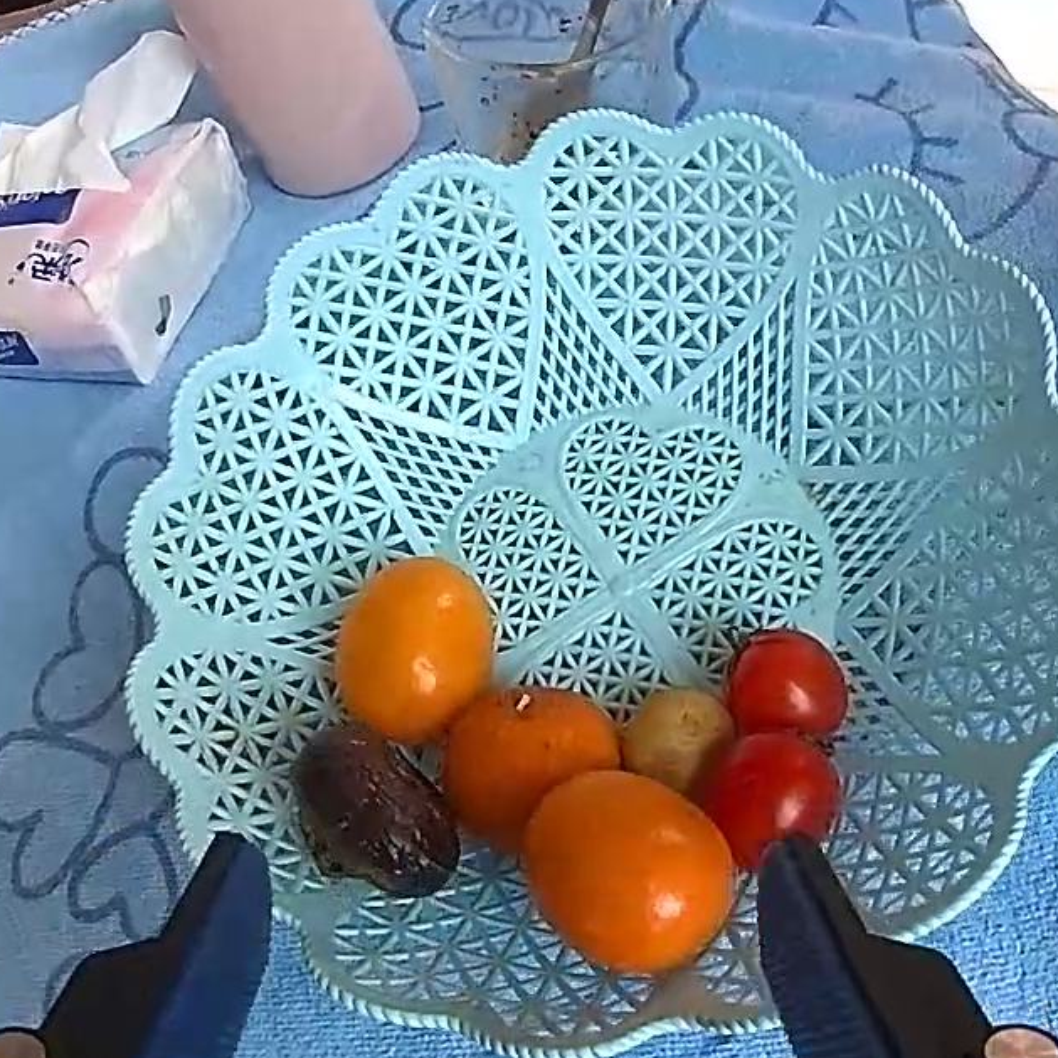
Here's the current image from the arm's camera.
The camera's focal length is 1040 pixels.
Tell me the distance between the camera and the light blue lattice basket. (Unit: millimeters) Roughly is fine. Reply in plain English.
It's roughly 269 mm from the lens.
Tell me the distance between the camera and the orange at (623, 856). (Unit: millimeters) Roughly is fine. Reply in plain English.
It's roughly 181 mm from the lens.
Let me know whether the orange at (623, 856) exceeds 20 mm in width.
yep
